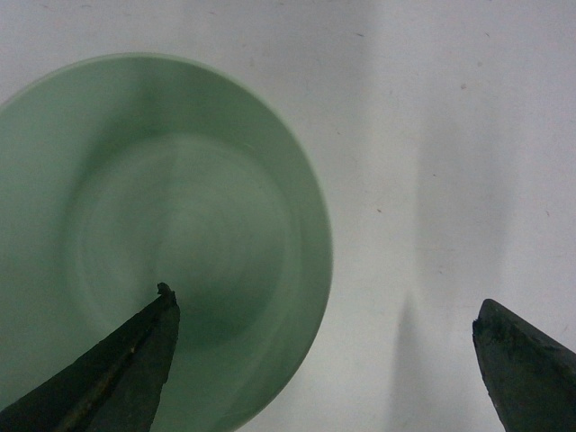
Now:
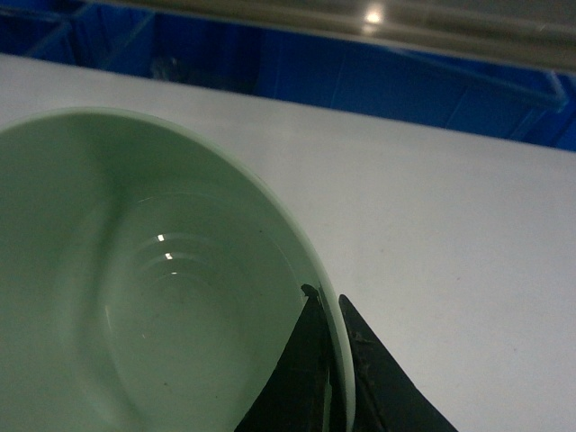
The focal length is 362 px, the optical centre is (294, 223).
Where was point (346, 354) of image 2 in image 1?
on the gripper
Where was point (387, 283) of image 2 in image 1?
[446, 157]
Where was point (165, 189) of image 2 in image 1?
moved
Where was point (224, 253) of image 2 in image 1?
moved
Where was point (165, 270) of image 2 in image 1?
moved
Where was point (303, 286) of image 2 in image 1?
on the gripper
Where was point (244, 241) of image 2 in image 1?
moved
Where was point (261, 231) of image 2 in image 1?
moved
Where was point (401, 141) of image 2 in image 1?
out of view
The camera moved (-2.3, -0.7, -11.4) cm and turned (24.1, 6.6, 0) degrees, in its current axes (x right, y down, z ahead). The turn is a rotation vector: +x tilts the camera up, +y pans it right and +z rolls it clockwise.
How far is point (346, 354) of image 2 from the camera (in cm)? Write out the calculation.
Same point in image 1: it moves with the camera, so can't triangulate
Estimated depth: about 7.4 cm
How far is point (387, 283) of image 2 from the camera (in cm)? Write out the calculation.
Same point in image 1: (446, 157)
Lens distortion: small
With the camera's turn undone = (446, 157) rotated by (-24.1, -6.6, 0) degrees = (400, 311)
Parallax in y = 311 - 283 = 28 px
Pixels from centre = 311 - 223 = 88 px
Depth = (focal length * move down - pixels from centre * move ahead) / parallax = (362 * (-0.7) - 88 * (-11.4)) / 28 = (-253.4 - (-1003.2)) / 28 = 749.8 / 28 = 26.8 cm
